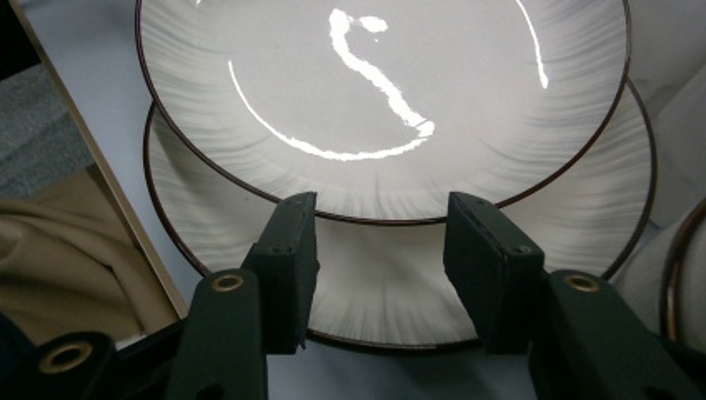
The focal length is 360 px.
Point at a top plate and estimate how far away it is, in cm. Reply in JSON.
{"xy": [378, 104], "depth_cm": 16.5}
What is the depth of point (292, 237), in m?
0.074
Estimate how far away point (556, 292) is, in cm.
6.2
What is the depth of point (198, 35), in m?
0.155
